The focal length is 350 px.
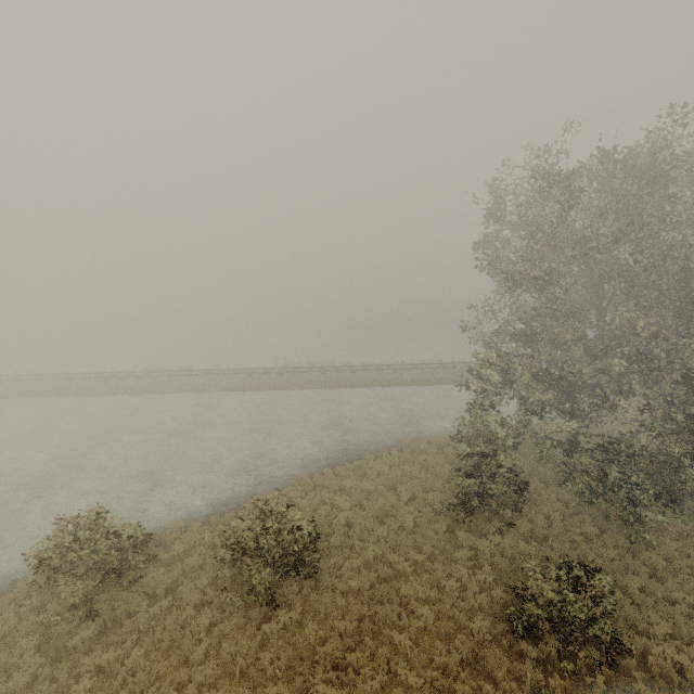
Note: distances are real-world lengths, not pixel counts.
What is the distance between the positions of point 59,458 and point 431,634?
2168 centimetres

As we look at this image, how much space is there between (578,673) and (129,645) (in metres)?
12.0

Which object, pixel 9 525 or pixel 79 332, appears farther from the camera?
pixel 79 332

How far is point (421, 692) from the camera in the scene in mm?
8422

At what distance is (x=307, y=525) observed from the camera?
11828 mm

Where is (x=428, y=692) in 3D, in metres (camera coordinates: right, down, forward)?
(1.98, 8.36, 8.40)

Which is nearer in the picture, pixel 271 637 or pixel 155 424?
pixel 271 637

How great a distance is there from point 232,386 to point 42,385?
1622 centimetres

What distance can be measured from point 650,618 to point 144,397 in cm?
3293

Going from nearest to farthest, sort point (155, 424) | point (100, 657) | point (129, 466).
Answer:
point (100, 657) → point (129, 466) → point (155, 424)

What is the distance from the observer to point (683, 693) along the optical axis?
8.58m

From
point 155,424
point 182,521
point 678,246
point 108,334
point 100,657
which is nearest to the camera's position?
point 100,657

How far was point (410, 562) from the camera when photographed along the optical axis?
1237 centimetres

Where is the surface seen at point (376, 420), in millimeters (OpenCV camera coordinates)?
(2159, 5300, 25125)

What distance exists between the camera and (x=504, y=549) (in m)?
12.9

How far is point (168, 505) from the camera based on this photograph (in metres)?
15.9

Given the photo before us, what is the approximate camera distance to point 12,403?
28578 mm

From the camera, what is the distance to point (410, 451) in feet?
65.9

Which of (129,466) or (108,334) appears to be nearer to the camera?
(129,466)

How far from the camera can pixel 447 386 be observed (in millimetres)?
32844
